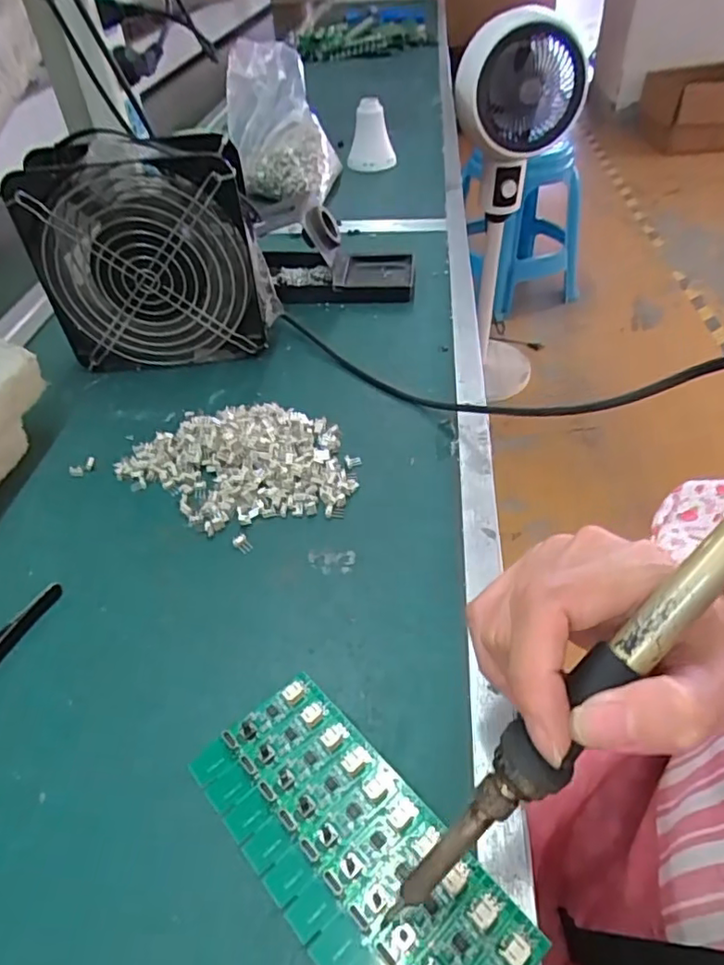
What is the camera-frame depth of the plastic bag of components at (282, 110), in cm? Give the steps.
Edges: (244, 38), (297, 195)
Actual size across the view ≈ 18.9 cm
Apparent size = √((297 - 244)² + (195 - 38)²) = 166 px
Focal length ≈ 590 px
Distance = focal length · actual size / apparent size = 590 · 18.9 / 166 = 67.2 cm
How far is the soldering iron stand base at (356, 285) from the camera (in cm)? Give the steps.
Edges: (272, 277), (415, 277)
Actual size across the view ≈ 13.3 cm
Apparent size = 415 - 272 = 143 px
Distance = focal length · actual size / apparent size = 590 · 13.3 / 143 = 54.9 cm
